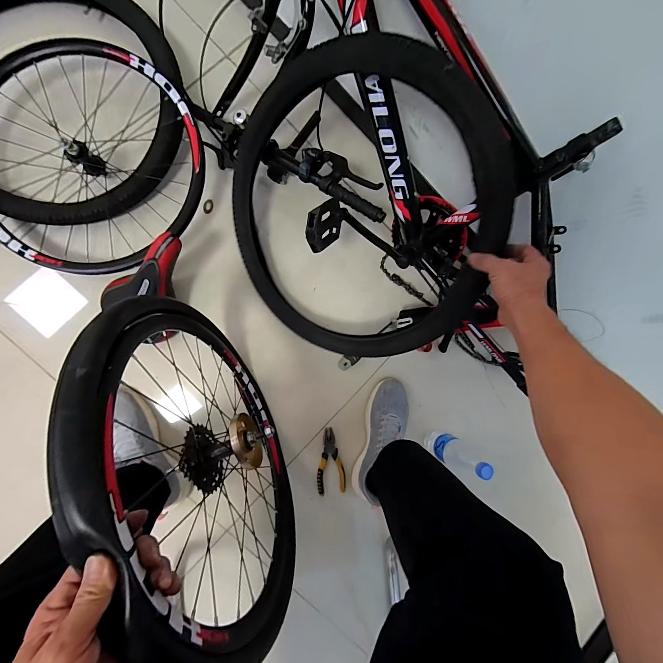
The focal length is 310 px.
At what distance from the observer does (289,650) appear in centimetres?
73.7

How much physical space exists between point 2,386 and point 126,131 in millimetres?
654

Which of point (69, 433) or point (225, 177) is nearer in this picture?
point (69, 433)

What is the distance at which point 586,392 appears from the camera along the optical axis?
27.9cm

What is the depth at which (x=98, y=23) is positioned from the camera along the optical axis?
0.661 meters

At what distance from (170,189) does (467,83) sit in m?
0.616

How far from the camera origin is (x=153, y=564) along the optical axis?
27.7cm

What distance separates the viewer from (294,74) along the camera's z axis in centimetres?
50.2

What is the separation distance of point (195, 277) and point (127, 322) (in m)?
0.370

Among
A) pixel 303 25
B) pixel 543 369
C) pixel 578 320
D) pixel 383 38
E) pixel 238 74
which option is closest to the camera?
pixel 543 369

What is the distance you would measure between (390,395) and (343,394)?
0.113 m

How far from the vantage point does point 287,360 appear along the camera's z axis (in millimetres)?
729

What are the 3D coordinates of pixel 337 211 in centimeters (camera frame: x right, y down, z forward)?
(1.1, -22.1, 56.6)

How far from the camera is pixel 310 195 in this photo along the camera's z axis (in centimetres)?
77.9

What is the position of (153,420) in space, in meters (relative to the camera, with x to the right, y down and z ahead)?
(-0.402, 0.201, 0.693)

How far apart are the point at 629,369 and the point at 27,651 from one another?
82.9 cm

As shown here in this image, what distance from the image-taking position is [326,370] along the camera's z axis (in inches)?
29.29

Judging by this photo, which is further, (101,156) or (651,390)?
(101,156)

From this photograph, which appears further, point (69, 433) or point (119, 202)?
point (119, 202)

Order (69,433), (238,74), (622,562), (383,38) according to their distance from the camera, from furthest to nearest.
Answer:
(238,74) → (383,38) → (69,433) → (622,562)

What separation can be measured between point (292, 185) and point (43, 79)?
53.9 cm

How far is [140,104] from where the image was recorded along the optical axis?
2.136 ft

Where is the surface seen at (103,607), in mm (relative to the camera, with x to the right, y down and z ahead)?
(-180, 218, 242)
